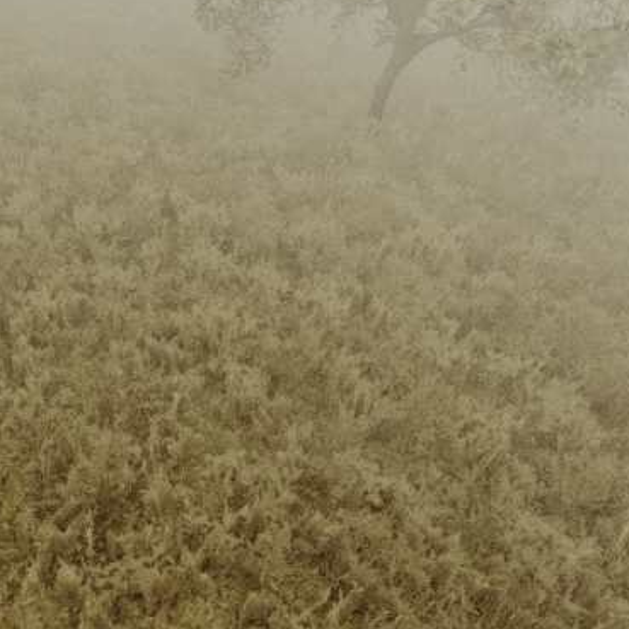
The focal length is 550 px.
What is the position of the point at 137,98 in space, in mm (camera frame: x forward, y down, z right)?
(9880, -4114, -3377)

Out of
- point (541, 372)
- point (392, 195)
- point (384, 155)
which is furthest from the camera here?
point (384, 155)

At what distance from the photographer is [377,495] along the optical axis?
4.48 metres

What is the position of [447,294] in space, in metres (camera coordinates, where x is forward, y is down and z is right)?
(6.89, -0.25, 1.55)

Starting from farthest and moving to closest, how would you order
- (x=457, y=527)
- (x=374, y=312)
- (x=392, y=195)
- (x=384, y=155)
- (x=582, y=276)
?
1. (x=384, y=155)
2. (x=392, y=195)
3. (x=582, y=276)
4. (x=374, y=312)
5. (x=457, y=527)

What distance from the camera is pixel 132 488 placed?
3.94 meters

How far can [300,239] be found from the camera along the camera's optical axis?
7.10 meters

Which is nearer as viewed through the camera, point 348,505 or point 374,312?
point 348,505

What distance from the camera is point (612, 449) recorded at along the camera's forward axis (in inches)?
221

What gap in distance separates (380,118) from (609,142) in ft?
16.3

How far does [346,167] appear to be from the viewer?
8.69 meters

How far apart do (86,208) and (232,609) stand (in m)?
4.28

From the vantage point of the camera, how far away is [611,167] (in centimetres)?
1169

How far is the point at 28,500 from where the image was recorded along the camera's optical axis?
378 cm

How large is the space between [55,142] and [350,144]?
194 inches

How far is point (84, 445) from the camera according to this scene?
3.68m

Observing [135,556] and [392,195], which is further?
[392,195]

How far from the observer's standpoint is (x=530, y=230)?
7.89 metres

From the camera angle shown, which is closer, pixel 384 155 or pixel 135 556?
pixel 135 556

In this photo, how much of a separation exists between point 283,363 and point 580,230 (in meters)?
5.82

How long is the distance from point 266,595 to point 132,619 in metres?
0.88

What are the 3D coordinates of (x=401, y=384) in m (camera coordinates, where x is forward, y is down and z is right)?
(5.28, 0.65, 0.77)

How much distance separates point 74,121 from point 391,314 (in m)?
6.30
